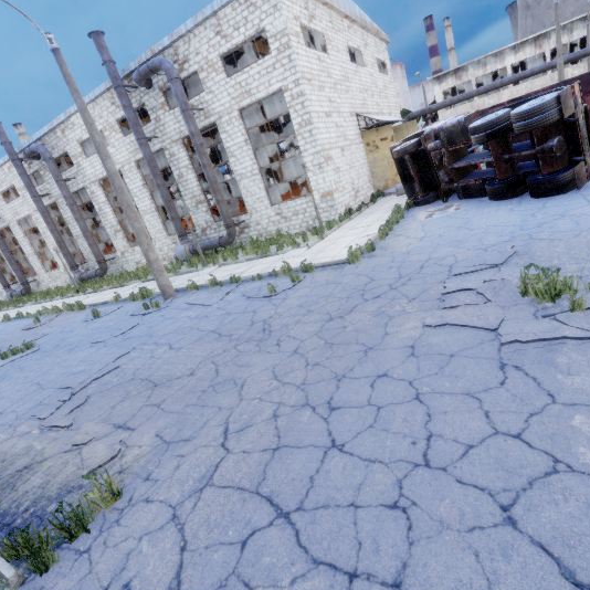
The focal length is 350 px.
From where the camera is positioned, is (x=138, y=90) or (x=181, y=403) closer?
(x=181, y=403)

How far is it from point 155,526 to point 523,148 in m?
13.4

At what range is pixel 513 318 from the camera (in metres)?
4.78

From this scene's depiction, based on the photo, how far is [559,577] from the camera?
206 centimetres

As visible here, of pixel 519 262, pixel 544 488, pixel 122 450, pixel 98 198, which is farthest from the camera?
pixel 98 198

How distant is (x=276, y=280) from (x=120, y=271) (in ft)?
74.1

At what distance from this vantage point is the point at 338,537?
2.78 meters

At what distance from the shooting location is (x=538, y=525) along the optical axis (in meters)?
2.35

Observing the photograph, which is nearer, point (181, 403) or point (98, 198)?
point (181, 403)

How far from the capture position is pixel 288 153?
207 feet

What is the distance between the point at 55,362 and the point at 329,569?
10.5 m

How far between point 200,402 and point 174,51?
20455mm

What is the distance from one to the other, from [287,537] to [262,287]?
322 inches

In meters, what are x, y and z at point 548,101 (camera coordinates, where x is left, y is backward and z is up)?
(-6.79, -9.13, 5.18)

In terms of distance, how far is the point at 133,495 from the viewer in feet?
13.4

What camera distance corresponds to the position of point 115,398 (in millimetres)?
6755

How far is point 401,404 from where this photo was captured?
3957 mm

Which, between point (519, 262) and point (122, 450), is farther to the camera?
point (519, 262)

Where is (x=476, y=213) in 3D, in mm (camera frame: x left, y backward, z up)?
(-5889, -11130, 2618)

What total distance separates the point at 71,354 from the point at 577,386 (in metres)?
12.0

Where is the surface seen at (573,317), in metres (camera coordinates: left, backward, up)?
(-3.58, -4.33, -0.29)

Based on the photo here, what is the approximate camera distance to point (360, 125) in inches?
890

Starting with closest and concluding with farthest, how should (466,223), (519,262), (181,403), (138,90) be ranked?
(181,403), (519,262), (466,223), (138,90)
